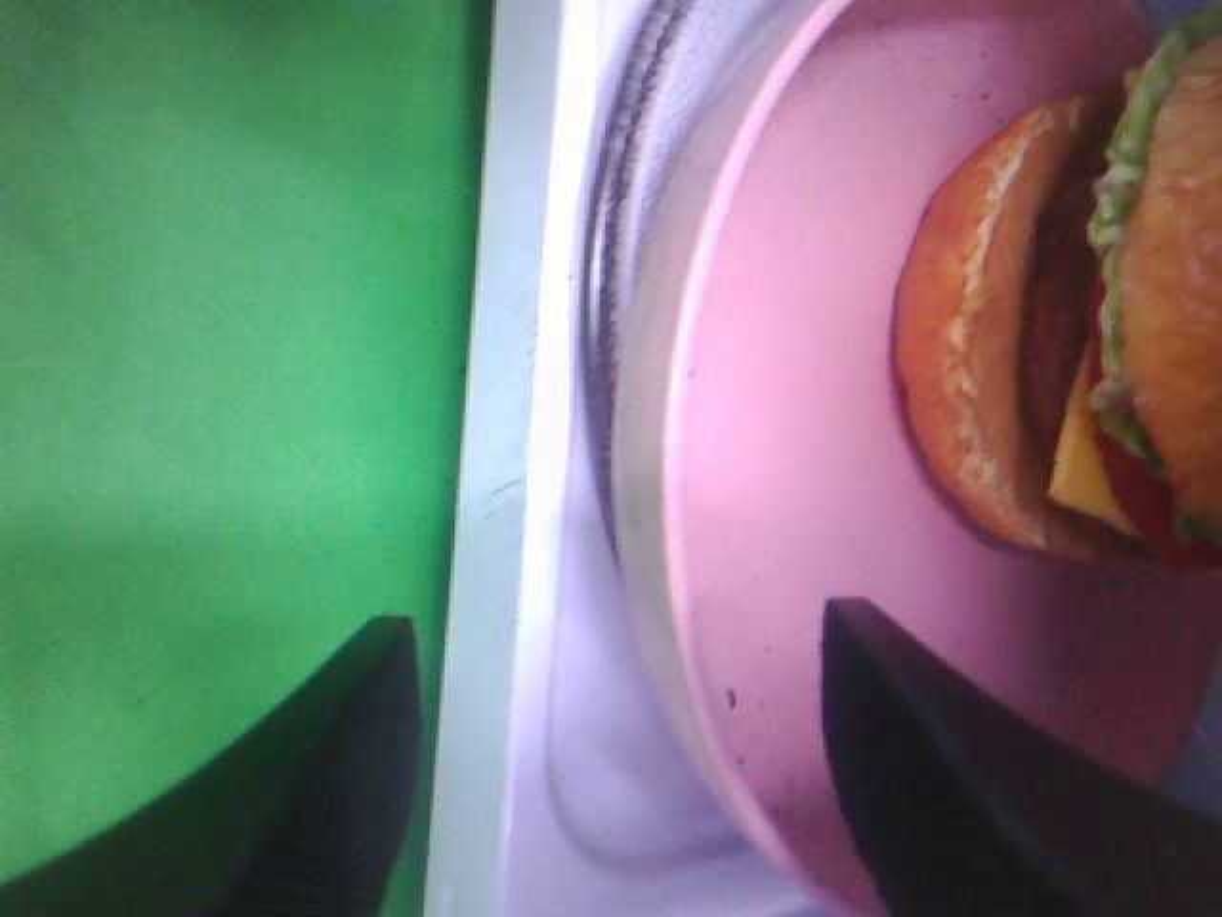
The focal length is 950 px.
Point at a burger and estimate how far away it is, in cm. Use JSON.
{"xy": [1058, 295], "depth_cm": 20.2}
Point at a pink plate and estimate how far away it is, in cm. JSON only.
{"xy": [774, 495], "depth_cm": 20.2}
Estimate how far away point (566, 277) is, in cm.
17.6
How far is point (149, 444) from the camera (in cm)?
18.0
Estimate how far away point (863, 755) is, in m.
0.09
